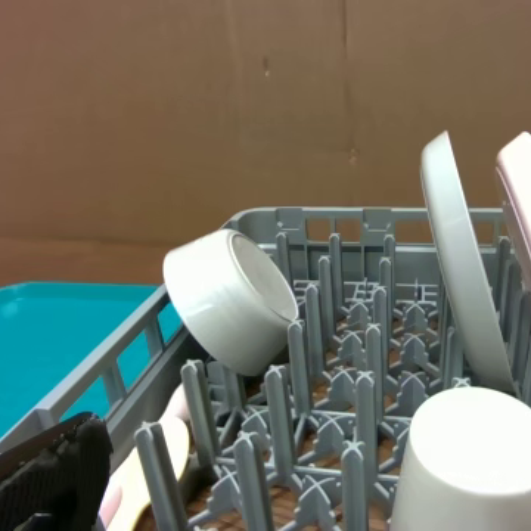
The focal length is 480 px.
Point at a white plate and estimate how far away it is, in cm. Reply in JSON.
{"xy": [452, 229], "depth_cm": 26.1}
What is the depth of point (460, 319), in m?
0.268
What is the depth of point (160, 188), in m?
0.695
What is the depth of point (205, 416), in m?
0.296
